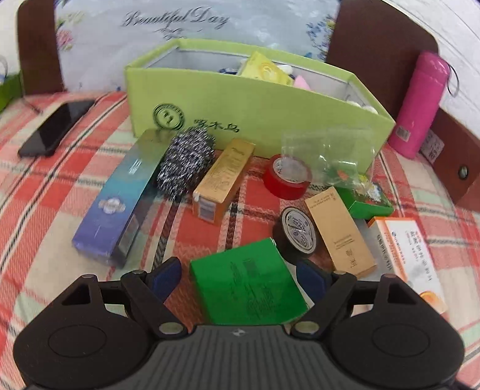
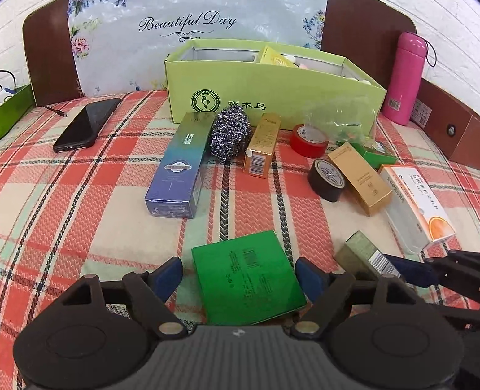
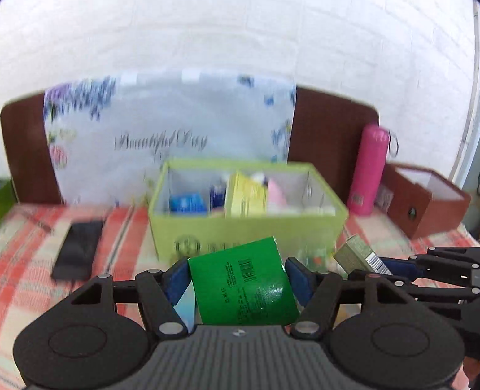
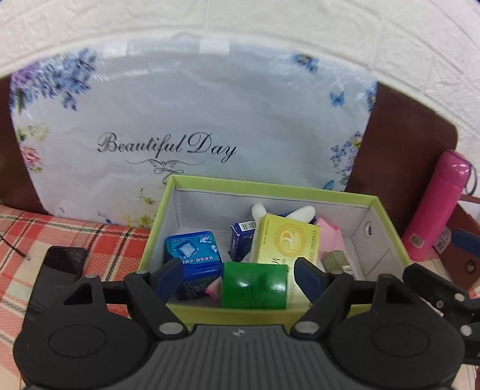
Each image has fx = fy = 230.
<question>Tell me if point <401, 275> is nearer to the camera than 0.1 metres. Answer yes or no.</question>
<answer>no</answer>
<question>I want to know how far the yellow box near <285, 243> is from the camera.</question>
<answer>0.233 metres</answer>
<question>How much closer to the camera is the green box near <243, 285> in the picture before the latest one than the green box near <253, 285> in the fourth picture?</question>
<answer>0.067 metres</answer>
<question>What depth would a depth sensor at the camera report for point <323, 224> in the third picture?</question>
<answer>0.308 metres</answer>
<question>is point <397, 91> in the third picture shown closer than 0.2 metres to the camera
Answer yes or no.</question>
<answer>no</answer>
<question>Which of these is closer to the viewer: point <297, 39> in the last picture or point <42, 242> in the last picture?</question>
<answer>point <297, 39> in the last picture</answer>
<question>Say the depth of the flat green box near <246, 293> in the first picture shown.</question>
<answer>0.131 metres</answer>
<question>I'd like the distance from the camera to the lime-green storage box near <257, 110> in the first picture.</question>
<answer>0.204 metres</answer>
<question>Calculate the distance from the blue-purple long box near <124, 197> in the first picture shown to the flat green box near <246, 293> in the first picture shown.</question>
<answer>0.113 metres</answer>
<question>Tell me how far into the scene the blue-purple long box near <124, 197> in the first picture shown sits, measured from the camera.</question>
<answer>0.160 metres</answer>
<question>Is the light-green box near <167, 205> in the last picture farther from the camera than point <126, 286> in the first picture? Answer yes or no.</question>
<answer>yes</answer>
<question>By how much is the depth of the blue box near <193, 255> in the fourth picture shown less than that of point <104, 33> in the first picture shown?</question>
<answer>0.045 metres</answer>
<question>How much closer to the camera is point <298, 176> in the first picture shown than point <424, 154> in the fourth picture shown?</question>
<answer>0.052 metres</answer>
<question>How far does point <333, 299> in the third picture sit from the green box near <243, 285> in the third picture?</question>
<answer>0.063 metres</answer>
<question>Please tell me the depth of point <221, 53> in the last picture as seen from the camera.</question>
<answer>0.194 metres</answer>
